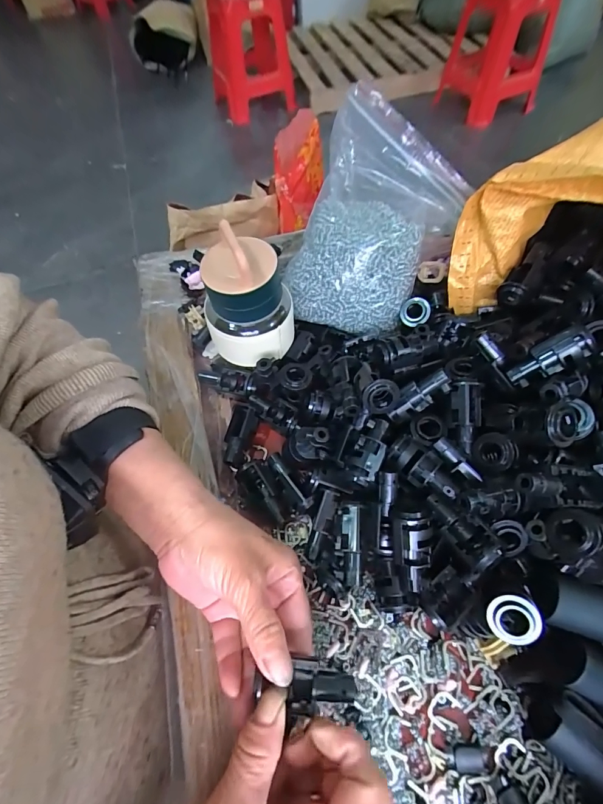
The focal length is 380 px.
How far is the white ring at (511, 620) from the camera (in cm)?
21.3
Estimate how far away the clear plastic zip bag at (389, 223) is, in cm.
34.7
